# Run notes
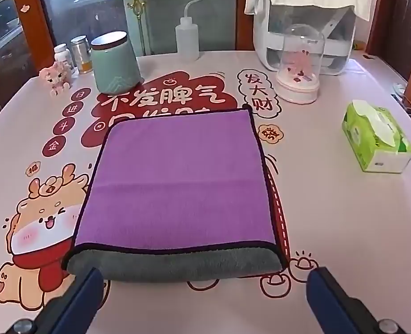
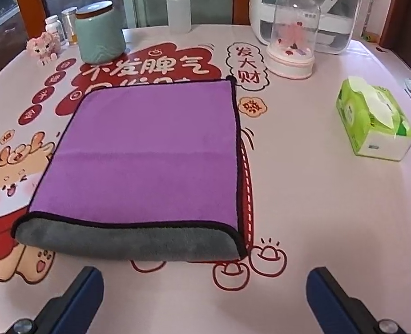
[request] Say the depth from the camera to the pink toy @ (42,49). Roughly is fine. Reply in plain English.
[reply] Somewhere near 60 cm.
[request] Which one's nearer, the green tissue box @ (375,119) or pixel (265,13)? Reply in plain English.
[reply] Should be the green tissue box @ (375,119).
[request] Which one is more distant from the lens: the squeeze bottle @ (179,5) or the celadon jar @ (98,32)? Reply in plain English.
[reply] It would be the squeeze bottle.
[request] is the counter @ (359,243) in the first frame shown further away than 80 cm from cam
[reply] No.
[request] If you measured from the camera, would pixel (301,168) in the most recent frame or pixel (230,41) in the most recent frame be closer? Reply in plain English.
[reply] Pixel (301,168) in the most recent frame is closest.
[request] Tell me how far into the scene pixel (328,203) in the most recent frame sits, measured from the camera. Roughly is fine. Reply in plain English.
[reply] Estimated at 33 cm.
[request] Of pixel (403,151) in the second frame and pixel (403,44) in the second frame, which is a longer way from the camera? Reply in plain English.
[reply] Probably pixel (403,44) in the second frame.
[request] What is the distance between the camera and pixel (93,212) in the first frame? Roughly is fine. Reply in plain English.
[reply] Close to 39 cm.
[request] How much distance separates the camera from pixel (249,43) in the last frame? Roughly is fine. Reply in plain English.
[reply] Looks like 63 cm.
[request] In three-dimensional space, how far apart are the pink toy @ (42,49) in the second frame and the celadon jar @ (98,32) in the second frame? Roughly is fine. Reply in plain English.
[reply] About 22 cm apart.
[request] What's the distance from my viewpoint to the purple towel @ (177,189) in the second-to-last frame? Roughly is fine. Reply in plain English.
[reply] The camera is 42 cm from the purple towel @ (177,189) in the second-to-last frame.
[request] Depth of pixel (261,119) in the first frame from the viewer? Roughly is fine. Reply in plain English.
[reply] Maybe 54 cm.
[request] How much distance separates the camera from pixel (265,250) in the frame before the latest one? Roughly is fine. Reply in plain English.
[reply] Depth: 32 cm.
